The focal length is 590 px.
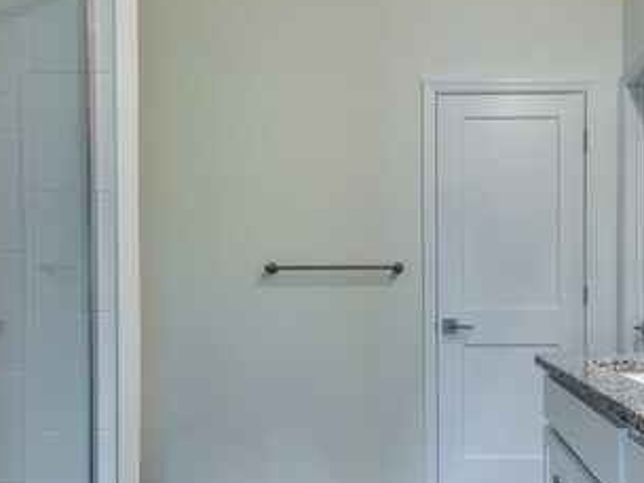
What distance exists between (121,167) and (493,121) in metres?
1.51

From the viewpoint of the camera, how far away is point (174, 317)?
2778mm

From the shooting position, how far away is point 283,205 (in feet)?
8.88

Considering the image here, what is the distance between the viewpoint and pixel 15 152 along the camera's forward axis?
5.76ft

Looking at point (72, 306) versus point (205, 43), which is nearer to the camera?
point (72, 306)

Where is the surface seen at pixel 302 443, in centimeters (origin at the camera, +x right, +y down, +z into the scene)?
(-7, 90, 262)

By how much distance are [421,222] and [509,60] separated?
81 centimetres

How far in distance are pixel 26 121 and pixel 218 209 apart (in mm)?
1047

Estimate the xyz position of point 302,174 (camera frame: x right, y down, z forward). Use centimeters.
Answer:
(-6, -29, 270)

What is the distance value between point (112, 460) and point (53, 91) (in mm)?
1029

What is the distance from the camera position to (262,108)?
275cm

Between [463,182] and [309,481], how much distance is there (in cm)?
149

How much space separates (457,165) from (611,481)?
1.83 meters

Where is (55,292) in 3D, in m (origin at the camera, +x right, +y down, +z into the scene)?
(-0.70, 0.15, 1.80)

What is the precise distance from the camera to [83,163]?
6.15 ft

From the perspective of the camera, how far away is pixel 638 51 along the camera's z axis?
2208 mm

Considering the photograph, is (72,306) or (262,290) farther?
(262,290)

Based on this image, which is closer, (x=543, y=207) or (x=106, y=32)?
(x=106, y=32)

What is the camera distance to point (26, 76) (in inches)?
70.5

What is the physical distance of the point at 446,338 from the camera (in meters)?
2.56

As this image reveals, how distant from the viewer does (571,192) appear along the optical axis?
2.47 metres
